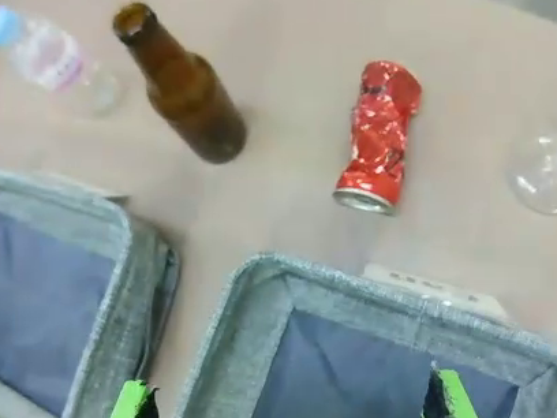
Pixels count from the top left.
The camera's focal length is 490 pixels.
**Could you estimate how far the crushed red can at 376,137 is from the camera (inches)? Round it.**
Close to 15 in.

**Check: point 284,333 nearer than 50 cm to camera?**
yes

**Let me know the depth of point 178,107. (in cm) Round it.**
35 cm or so.

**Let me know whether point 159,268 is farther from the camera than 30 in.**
no

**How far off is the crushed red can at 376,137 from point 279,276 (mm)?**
About 136 mm.

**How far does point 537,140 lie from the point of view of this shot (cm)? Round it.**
I'd estimate 41 cm.

